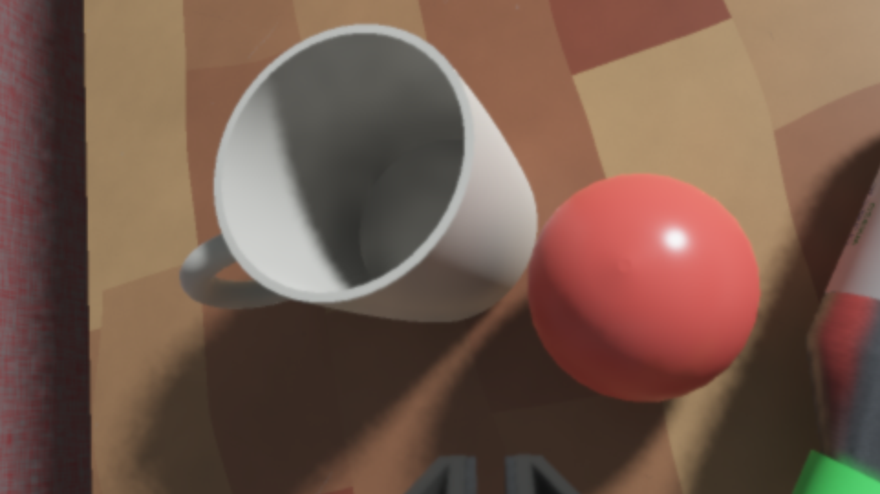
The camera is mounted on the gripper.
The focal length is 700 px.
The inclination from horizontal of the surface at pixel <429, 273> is 89°.
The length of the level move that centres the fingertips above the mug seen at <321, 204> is 99 mm.
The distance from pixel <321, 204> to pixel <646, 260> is 127 mm.
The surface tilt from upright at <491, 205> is 1°.
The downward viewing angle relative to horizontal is 65°.
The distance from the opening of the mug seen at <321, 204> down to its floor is 78 mm.
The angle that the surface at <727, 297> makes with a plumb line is 40°.
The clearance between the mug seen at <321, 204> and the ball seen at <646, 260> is 9 mm.
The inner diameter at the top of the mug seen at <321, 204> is 75 mm.
